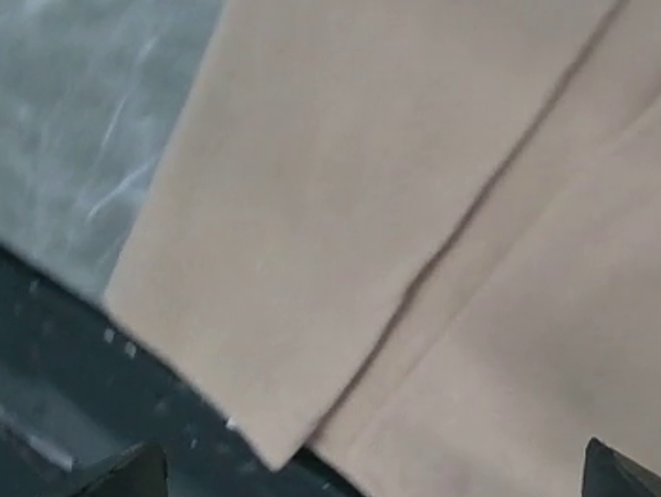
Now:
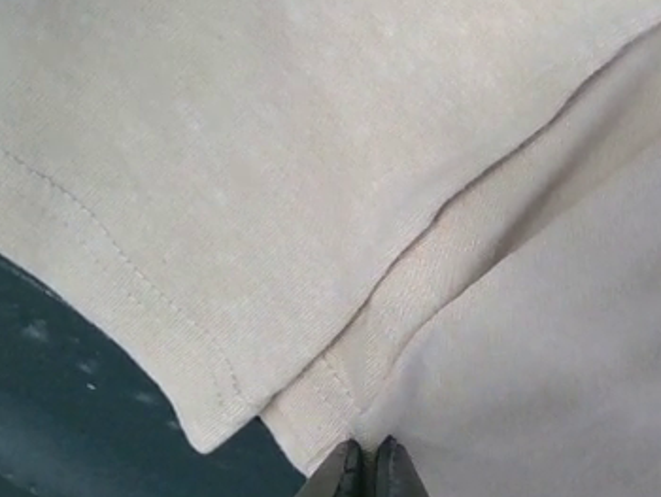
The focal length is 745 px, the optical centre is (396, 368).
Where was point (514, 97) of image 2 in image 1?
[402, 224]
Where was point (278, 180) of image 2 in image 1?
[285, 291]
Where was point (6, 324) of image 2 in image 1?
[147, 401]
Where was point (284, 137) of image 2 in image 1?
[286, 264]
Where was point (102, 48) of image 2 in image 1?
[194, 227]
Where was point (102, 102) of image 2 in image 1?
[194, 257]
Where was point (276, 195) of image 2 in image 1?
[285, 300]
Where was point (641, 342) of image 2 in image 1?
[512, 375]
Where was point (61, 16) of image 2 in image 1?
[174, 213]
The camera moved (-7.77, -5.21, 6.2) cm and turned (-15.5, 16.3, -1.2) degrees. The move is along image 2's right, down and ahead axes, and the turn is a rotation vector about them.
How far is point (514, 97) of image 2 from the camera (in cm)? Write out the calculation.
In image 1: (402, 224)
Lens distortion: small
Corrected for the turn = (402, 224) rotated by (15.5, -16.3, 1.2) degrees = (179, -17)
Disparity in x = 179 - 514 = -335 px
Pixels from centre = 179 - 396 = -217 px
Depth = (focal length * move right - pixels from centre * move ahead) / disparity = (745 * (-7.77) - (-217) * 6.2) / (-335) = (-5788.65 - (-1345.4)) / (-335) = -4443.25 / (-335) = 13.3 cm
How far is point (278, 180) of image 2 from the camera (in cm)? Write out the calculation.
In image 1: (285, 291)
Lens distortion: small
Corrected for the turn = (285, 291) rotated by (15.5, -16.3, 1.2) degrees = (38, 51)
Disparity in x = 38 - 278 = -240 px
Pixels from centre = 38 - 396 = -358 px
Depth = (focal length * move right - pixels from centre * move ahead) / disparity = (745 * (-7.77) - (-358) * 6.2) / (-240) = (-5788.65 - (-2219.6)) / (-240) = -3569.05 / (-240) = 14.9 cm
